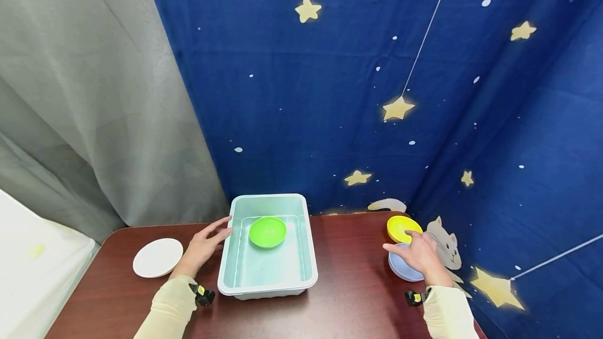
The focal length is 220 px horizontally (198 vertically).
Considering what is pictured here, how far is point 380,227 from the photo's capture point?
790 mm

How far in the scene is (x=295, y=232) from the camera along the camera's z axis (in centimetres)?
71.1

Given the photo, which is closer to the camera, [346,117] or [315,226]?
[346,117]

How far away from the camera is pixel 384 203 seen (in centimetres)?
79.7

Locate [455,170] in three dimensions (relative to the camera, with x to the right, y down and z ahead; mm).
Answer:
(395, 5, 593)

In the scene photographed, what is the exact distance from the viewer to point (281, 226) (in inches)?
26.59

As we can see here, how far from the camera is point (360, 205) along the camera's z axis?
77.4 centimetres

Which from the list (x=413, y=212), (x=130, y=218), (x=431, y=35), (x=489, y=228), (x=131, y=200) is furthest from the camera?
(x=413, y=212)

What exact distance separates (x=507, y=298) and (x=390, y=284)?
25.2 cm

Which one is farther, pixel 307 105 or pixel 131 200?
pixel 131 200

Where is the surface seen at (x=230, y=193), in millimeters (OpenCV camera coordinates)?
(-220, 80, 639)

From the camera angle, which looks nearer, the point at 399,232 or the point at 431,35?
the point at 431,35

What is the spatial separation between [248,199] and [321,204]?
238 millimetres

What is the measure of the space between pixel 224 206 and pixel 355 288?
453mm

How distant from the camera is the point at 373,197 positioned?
0.753 meters

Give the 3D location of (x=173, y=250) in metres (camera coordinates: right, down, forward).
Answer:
(-0.348, 0.235, 0.580)

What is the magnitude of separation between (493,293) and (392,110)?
0.530 meters

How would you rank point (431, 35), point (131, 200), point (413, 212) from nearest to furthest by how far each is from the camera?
1. point (431, 35)
2. point (131, 200)
3. point (413, 212)

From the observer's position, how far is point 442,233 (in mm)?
645

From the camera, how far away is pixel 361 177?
2.154 ft

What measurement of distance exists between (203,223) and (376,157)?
0.587 metres

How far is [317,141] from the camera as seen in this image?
53.2 cm

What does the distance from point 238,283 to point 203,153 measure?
376 mm
